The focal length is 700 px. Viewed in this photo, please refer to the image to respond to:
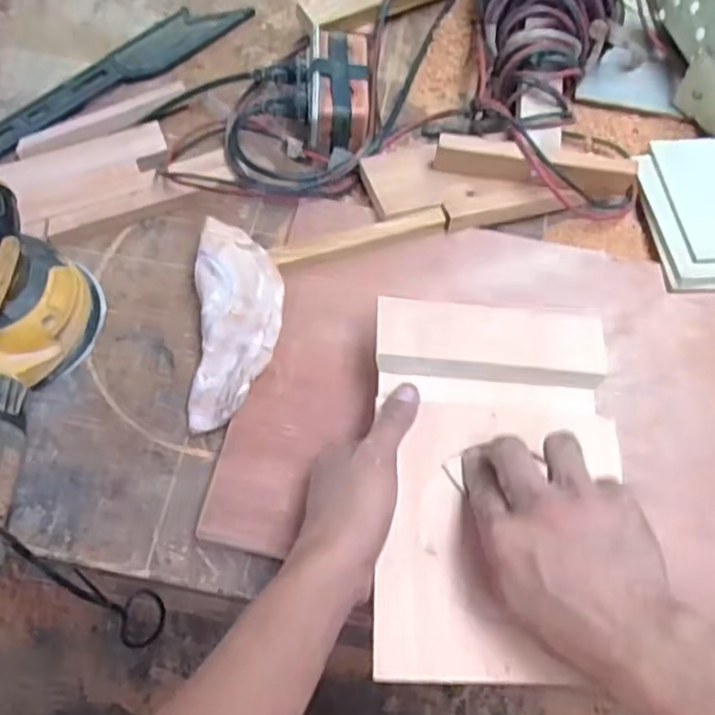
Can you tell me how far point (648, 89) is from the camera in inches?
26.72

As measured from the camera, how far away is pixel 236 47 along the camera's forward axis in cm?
70.5

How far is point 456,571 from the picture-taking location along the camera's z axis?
432mm

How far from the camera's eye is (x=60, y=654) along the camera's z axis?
1259 mm

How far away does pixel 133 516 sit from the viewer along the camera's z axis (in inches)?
20.12

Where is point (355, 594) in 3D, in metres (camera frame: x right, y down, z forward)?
(-0.001, 0.140, 0.411)

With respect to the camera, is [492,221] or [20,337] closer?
[20,337]

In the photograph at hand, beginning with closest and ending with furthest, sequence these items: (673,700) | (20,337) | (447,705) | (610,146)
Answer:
(673,700)
(20,337)
(610,146)
(447,705)

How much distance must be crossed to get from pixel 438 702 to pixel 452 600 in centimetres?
90.3

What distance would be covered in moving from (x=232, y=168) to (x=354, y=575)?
383mm

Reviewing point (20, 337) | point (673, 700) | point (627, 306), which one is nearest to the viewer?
point (673, 700)

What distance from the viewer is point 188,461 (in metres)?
0.528

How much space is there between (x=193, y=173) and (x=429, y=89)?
0.810 feet

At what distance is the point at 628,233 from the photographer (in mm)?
610

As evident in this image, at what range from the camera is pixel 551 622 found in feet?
1.167

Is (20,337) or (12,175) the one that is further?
(12,175)

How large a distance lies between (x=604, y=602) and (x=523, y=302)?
0.935 ft

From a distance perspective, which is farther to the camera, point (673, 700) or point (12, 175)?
point (12, 175)

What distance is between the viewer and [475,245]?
1.933ft

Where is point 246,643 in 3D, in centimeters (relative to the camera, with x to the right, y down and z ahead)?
(-5.7, 14.7, 35.8)

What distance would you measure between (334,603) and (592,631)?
13.6 centimetres

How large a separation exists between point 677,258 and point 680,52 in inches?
9.02

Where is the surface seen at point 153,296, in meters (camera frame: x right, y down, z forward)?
(-0.172, -0.051, 0.585)
